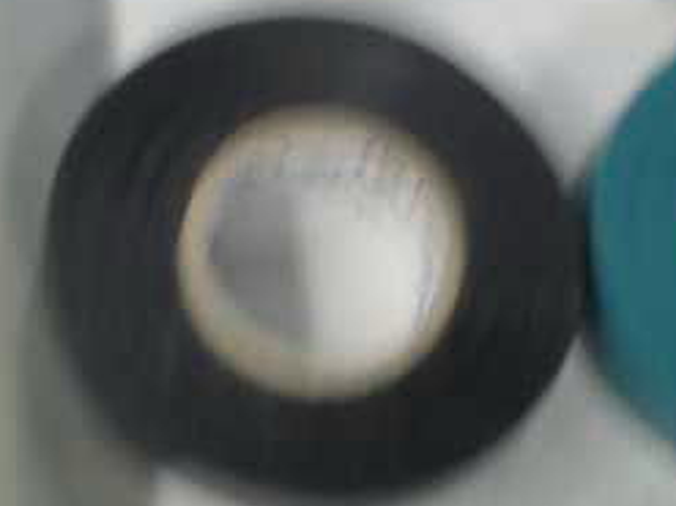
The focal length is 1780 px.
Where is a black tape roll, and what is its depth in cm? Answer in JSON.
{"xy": [187, 403], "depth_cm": 22.6}
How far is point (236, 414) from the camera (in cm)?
22.7
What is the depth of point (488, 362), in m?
0.24
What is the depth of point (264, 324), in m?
0.25
